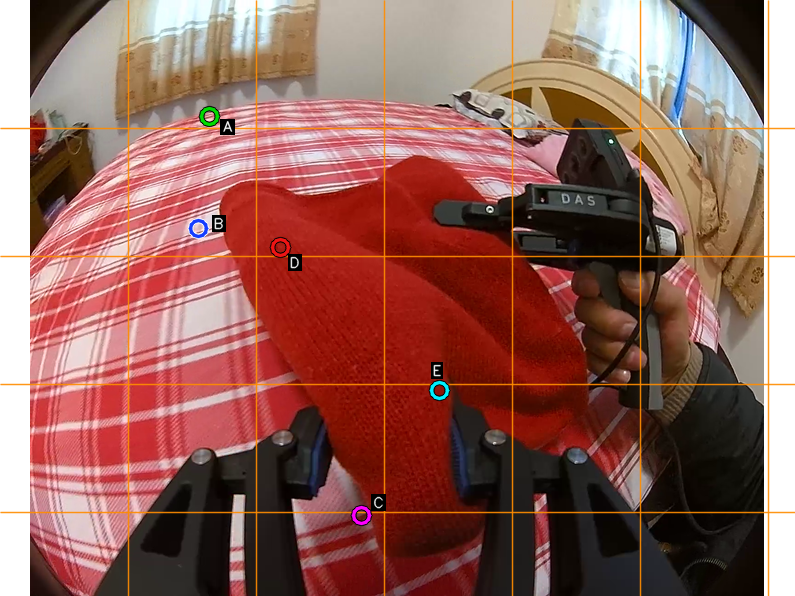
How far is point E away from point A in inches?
50.1
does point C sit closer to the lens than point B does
Yep
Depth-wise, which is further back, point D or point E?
point D
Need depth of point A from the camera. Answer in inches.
28.9
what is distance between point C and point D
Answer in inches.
6.1
